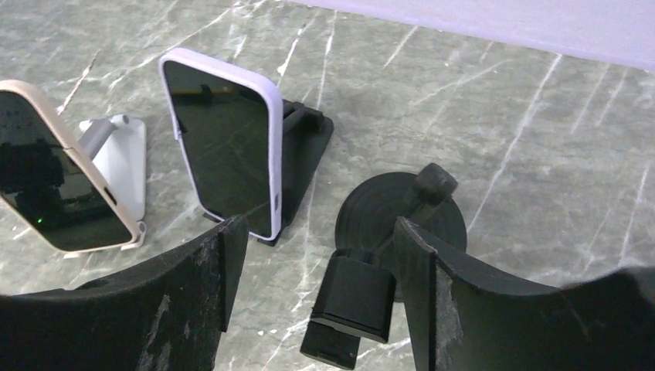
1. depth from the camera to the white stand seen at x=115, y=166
around 323 millimetres
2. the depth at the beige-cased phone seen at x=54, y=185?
around 249 millimetres
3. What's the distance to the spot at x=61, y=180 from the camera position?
around 247 millimetres
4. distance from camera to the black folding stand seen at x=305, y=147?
around 322 millimetres
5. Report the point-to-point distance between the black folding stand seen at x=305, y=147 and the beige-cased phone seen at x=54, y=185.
around 200 millimetres
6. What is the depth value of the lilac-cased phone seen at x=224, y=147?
around 216 millimetres
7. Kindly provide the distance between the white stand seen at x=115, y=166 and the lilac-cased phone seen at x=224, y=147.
around 178 millimetres
